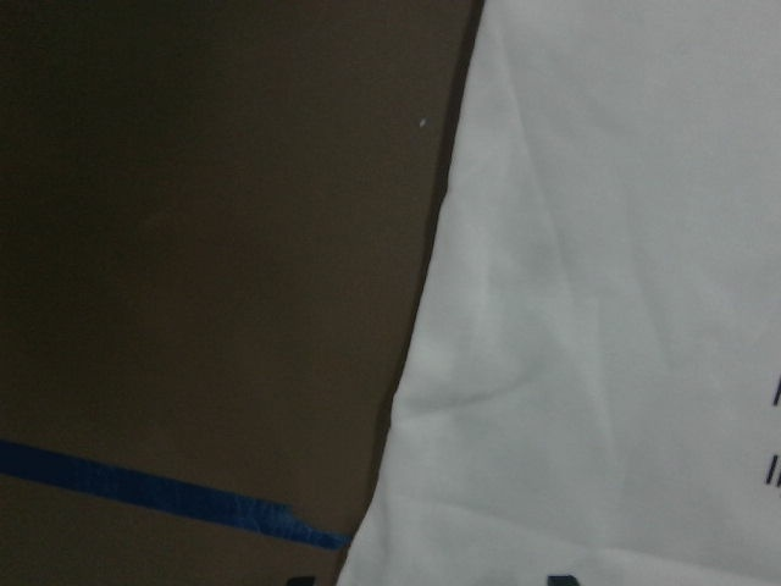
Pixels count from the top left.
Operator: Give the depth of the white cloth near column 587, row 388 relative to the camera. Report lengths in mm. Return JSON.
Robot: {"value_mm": 163}
